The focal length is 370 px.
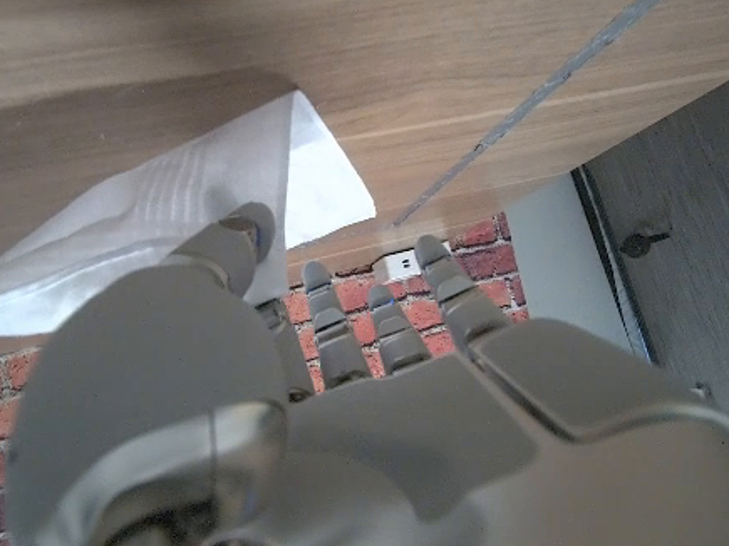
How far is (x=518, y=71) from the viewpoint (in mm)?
250

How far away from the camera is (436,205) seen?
1.622 feet

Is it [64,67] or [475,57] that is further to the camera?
[475,57]

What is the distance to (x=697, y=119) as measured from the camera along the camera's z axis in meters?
1.456

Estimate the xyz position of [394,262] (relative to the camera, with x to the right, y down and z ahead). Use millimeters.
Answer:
(49, -18, 730)

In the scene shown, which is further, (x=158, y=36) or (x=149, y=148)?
(x=149, y=148)

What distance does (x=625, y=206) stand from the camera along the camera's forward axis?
1699 mm

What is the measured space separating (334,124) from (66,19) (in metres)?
0.144

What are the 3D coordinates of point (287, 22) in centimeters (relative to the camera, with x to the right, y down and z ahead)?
(-3.1, -9.0, 14.6)

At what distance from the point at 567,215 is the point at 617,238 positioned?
0.197 meters

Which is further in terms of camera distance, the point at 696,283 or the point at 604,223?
the point at 604,223

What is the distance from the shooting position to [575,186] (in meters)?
1.881

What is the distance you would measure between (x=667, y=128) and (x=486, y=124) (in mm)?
1572

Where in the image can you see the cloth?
(101, 253)

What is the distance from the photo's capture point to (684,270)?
1.557 meters

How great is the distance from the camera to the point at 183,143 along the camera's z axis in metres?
0.185

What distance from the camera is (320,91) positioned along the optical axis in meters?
0.195

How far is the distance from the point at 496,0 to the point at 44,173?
0.231 metres
